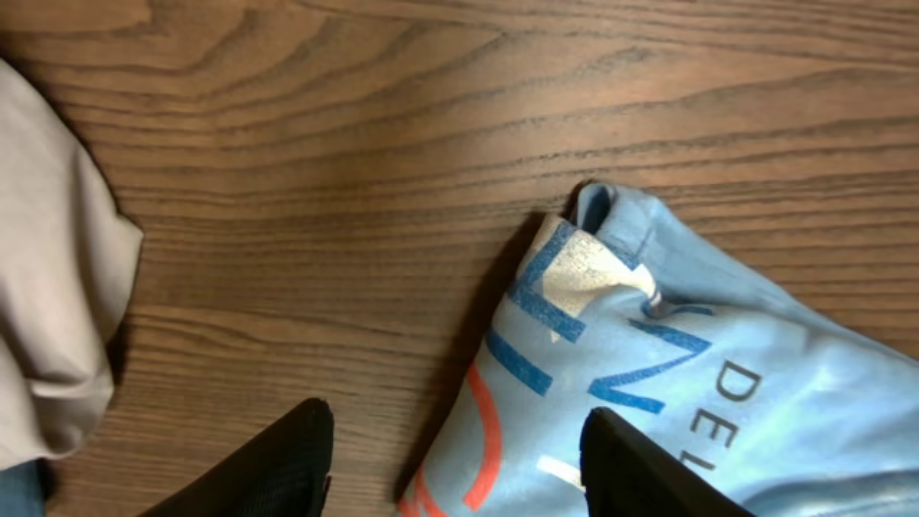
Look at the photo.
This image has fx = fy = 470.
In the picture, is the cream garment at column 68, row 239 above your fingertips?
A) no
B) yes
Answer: B
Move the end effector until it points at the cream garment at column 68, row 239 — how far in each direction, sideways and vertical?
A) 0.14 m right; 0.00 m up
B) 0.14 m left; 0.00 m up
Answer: B
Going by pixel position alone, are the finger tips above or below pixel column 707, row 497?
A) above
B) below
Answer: A
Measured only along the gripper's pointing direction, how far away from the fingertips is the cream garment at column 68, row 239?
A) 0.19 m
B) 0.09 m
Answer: B
